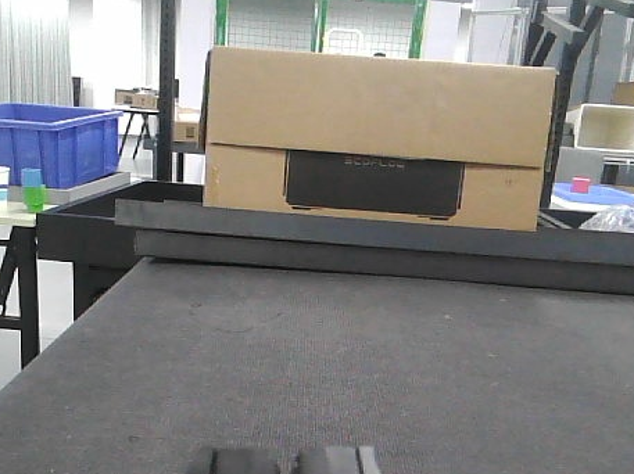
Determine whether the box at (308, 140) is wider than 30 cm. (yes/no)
no
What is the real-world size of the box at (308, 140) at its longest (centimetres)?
48.5
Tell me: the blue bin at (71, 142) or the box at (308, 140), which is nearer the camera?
box
